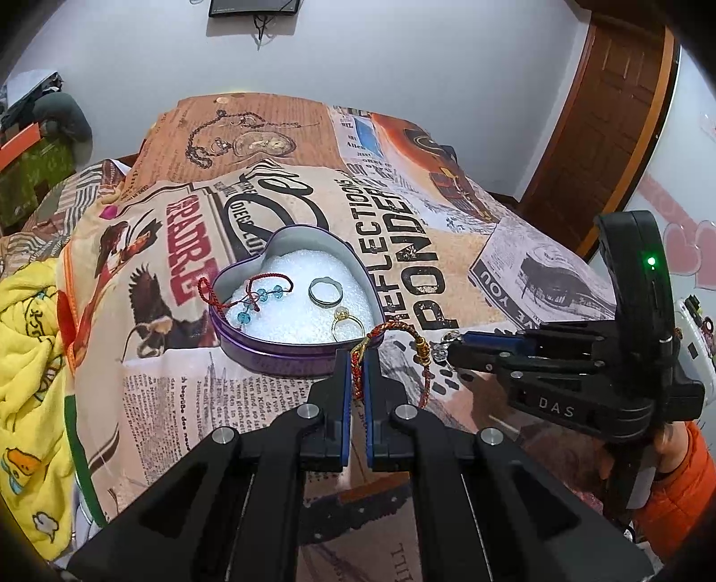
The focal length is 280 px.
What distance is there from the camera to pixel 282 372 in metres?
0.145

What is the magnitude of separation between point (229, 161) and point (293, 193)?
266 mm

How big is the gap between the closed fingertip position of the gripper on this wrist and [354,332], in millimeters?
27

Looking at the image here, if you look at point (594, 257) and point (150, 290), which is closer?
point (150, 290)

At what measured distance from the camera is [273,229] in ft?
0.706

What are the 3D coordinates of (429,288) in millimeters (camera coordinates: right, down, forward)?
(59, 0, 228)

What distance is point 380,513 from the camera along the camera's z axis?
10.0cm

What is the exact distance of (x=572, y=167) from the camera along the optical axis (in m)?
1.366

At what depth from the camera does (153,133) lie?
1.199 ft

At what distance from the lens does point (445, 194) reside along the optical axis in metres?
0.510

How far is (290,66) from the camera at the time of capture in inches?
37.45

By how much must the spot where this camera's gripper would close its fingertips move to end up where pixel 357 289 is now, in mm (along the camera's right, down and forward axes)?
(-1, -34, 44)

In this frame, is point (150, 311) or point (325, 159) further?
point (325, 159)

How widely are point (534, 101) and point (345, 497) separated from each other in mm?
2259

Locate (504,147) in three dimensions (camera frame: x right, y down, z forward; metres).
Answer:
(1.048, -1.016, 1.599)

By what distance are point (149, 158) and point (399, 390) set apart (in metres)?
0.524

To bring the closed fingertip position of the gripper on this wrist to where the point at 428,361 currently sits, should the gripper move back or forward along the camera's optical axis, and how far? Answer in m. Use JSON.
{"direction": "forward", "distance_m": 0.025}

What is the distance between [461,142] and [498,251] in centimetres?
159.5

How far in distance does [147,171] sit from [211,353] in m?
0.394

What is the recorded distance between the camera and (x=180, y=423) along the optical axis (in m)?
0.114

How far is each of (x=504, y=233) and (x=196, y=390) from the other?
0.380m

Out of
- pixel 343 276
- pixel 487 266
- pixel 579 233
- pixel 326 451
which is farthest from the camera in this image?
pixel 579 233

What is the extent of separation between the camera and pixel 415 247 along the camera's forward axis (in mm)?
245

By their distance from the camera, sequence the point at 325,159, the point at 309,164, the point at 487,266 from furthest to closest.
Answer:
the point at 325,159, the point at 309,164, the point at 487,266

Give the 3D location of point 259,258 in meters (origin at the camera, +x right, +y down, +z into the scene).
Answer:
(-0.062, -0.019, 0.162)

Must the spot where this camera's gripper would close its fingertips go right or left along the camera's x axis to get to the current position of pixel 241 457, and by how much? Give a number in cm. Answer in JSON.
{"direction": "left", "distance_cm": 3.2}
